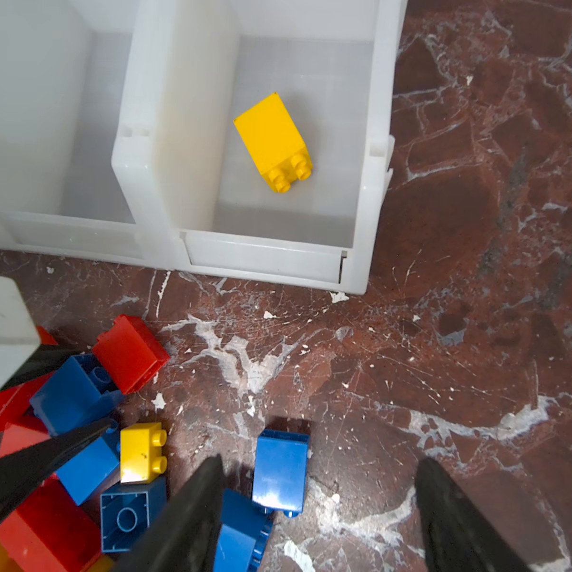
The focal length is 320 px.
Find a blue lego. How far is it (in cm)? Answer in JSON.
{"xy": [280, 465], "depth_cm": 19.7}
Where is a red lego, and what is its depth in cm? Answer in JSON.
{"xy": [128, 350], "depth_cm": 21.5}
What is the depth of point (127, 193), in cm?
16.6
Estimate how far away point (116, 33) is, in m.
0.252
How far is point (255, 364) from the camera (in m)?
0.220
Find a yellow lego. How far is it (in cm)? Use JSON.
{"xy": [265, 126], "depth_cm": 19.7}
